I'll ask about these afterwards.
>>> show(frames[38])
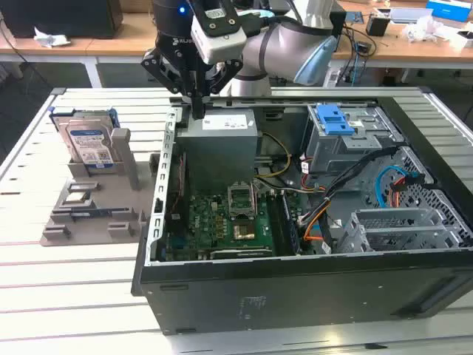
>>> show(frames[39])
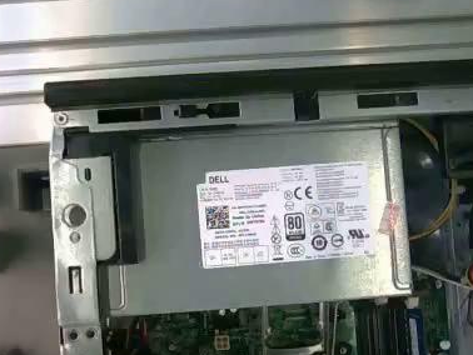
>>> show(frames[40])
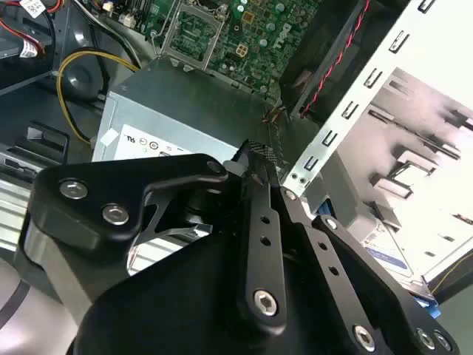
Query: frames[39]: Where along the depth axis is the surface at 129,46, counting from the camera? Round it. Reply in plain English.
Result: Looks like 39 centimeters.
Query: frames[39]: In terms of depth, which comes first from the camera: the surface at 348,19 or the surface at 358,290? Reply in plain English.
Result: Going with the surface at 358,290.
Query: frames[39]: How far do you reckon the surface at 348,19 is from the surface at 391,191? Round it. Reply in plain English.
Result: The distance is about 22 centimeters.
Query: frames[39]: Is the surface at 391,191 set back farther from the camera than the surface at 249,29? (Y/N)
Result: N
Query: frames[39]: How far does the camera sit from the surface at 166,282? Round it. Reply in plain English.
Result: Approximately 21 centimeters.
